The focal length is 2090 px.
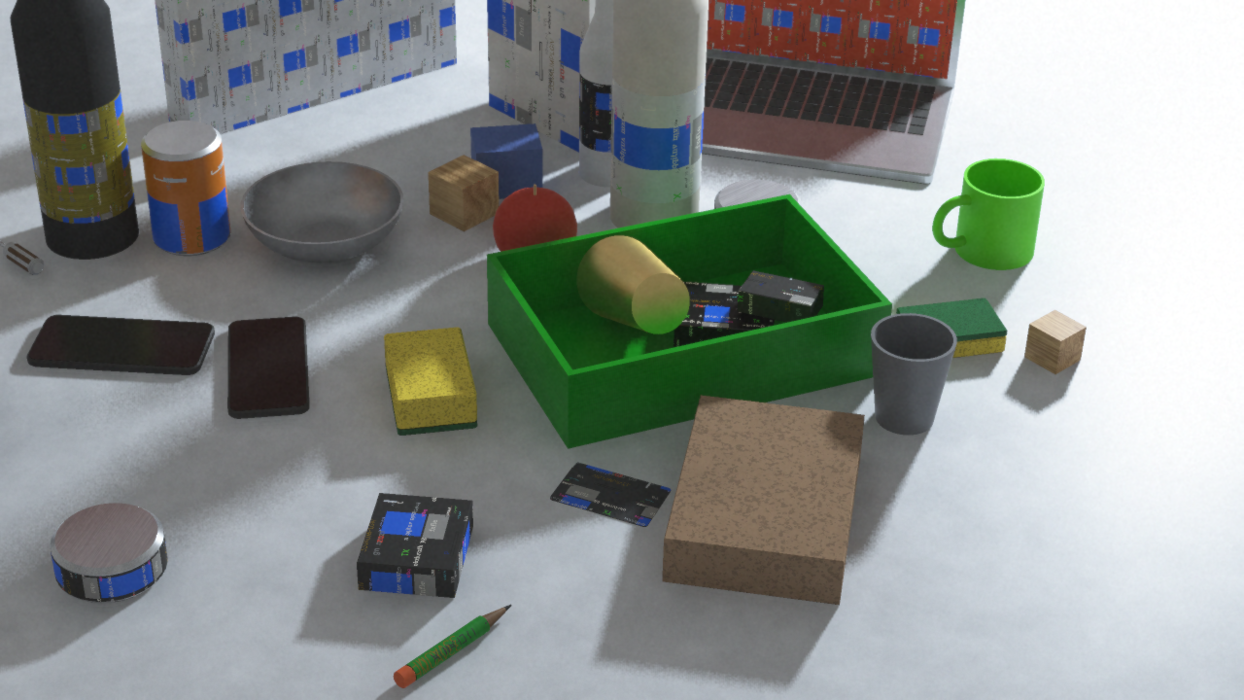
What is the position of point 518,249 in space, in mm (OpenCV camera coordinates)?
(-92, -90, 1867)

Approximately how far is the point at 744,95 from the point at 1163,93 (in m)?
0.466

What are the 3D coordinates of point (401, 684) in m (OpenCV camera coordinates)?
(-0.159, 0.241, 1.508)

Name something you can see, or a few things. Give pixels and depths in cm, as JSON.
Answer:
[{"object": "cup", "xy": [632, 286], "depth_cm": 179.4}, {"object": "can", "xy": [109, 552], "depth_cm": 157.6}]

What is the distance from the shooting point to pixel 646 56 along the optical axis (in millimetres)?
1920

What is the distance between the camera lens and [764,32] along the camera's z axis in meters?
2.300

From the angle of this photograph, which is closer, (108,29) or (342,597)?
(342,597)

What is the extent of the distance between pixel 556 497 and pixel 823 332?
28.0 centimetres

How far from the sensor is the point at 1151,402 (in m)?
1.821

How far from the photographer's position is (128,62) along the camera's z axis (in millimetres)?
2315

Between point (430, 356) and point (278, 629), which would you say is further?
point (430, 356)

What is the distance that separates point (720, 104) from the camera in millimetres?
2232

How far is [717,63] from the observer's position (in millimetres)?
2311

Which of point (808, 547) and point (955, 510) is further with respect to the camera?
point (955, 510)

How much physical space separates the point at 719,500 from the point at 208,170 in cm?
62.6

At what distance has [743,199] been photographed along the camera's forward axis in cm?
202.5

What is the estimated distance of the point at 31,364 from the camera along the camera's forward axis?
183.1 centimetres

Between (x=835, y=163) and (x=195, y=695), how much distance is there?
0.932 m
